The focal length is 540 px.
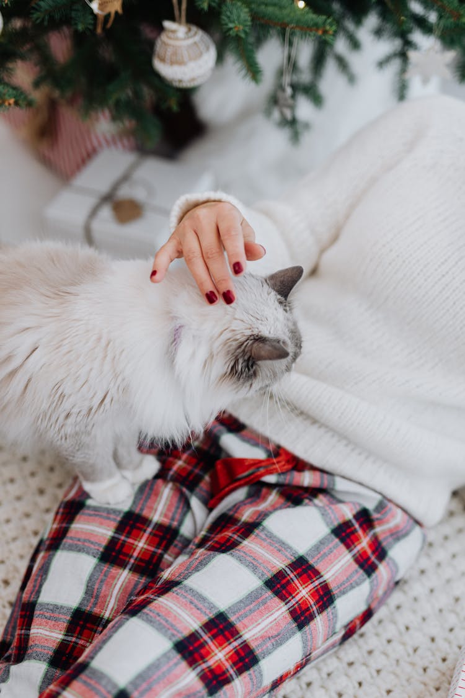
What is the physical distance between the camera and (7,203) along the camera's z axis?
1794 mm

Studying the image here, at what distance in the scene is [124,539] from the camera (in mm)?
874

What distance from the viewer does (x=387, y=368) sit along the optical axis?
0.94 metres

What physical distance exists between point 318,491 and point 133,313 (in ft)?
1.50

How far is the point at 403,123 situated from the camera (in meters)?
1.04

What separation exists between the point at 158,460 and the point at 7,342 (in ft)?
1.26

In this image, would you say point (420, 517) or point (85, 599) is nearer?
point (85, 599)

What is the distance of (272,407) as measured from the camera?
3.21ft

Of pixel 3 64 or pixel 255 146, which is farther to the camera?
pixel 255 146

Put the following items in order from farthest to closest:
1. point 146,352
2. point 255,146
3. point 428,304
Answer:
point 255,146 > point 428,304 > point 146,352

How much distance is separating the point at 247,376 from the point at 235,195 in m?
1.18

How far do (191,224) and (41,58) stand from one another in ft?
2.29

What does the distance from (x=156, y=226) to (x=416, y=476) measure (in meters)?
0.96

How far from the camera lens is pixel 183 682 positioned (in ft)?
2.19

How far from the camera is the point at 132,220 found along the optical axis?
60.4 inches

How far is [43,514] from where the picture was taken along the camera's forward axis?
1.06 meters

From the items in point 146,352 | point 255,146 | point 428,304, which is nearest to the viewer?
point 146,352

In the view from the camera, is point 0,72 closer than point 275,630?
No

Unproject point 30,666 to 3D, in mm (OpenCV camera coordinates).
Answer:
(-286, 447, 755)

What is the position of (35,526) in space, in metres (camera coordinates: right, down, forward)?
(-0.39, 0.35, 1.04)

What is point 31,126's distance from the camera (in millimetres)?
1782

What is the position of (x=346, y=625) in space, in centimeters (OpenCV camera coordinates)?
(18, 45, 86)

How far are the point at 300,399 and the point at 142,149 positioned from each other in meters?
1.34
